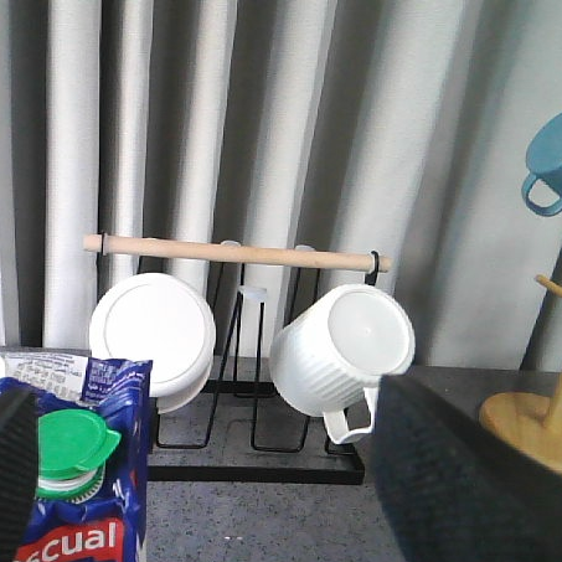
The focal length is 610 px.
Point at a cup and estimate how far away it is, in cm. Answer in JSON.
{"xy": [354, 338], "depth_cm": 42.9}
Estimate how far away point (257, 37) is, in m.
0.570
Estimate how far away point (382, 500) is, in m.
0.105
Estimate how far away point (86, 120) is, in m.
0.559
